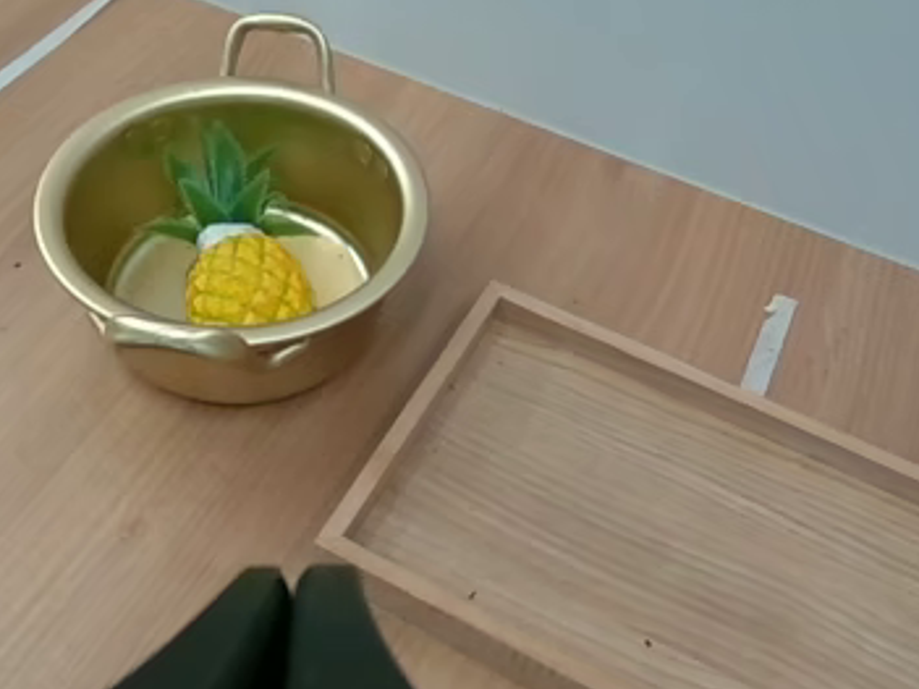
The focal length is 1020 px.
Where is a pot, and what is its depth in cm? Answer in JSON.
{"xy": [349, 176], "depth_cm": 48.6}
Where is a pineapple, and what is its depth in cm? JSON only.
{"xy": [244, 281], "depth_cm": 42.5}
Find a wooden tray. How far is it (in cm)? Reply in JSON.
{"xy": [799, 614], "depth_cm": 39.6}
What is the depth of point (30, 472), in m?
0.42
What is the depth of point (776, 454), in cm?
44.3
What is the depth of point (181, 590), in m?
0.39
